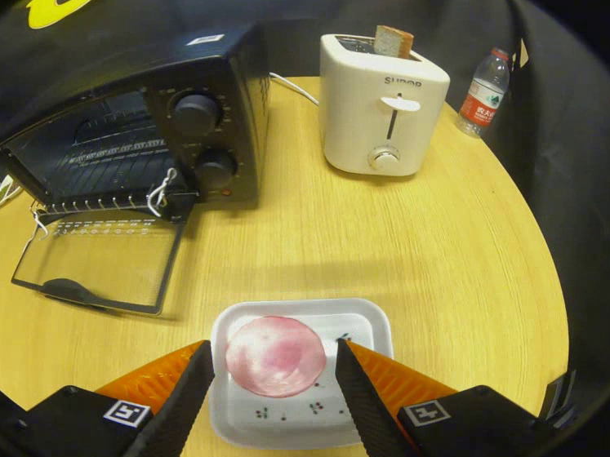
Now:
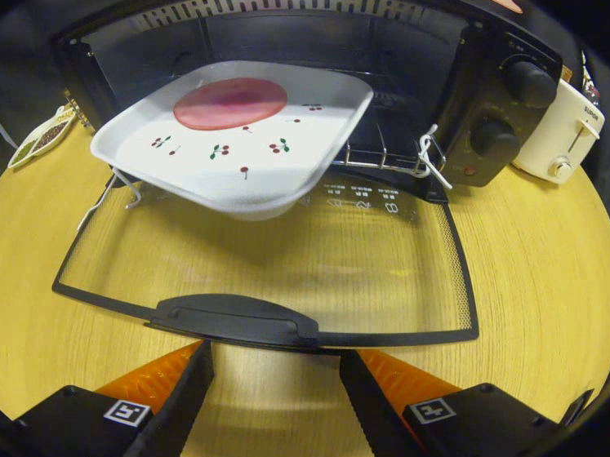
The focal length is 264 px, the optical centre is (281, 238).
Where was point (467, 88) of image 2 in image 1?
[171, 139]
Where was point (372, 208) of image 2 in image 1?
[161, 228]
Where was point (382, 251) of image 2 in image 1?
[153, 256]
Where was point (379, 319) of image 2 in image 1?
[138, 295]
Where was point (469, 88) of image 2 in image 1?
[171, 139]
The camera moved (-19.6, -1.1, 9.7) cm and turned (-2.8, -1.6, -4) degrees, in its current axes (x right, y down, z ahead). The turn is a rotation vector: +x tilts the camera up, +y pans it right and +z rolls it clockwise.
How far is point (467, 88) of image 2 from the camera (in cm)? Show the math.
In image 1: (171, 139)
Lens distortion: too large to triangulate
Depth ≈ 10.0 cm
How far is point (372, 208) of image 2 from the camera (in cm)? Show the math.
In image 1: (161, 228)
Lens distortion: too large to triangulate
Depth ≈ 18.7 cm
